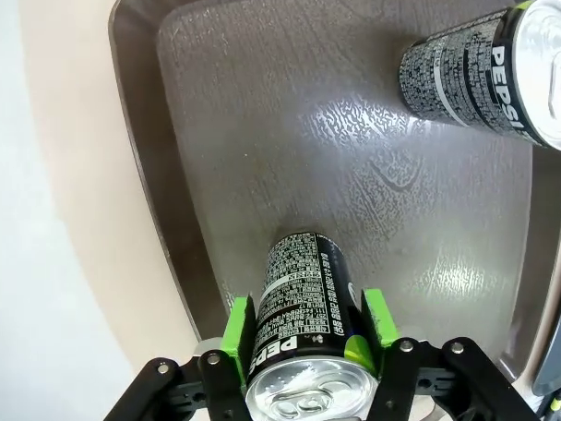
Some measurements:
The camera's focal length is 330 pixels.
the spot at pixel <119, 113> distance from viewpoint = 189 mm
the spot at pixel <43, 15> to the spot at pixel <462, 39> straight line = 253 mm
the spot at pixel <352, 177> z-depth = 203 mm
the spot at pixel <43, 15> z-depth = 162 mm
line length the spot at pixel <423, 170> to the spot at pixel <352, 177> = 49 mm
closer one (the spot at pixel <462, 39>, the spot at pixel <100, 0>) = The spot at pixel <462, 39>
